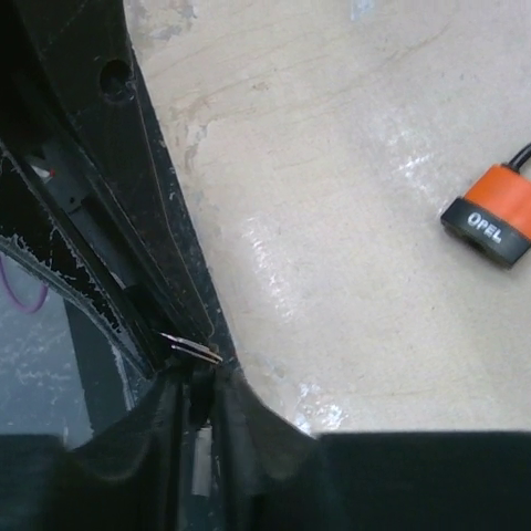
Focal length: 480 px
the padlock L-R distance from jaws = 15.9 centimeters to the right
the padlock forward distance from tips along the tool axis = 11.4 centimeters
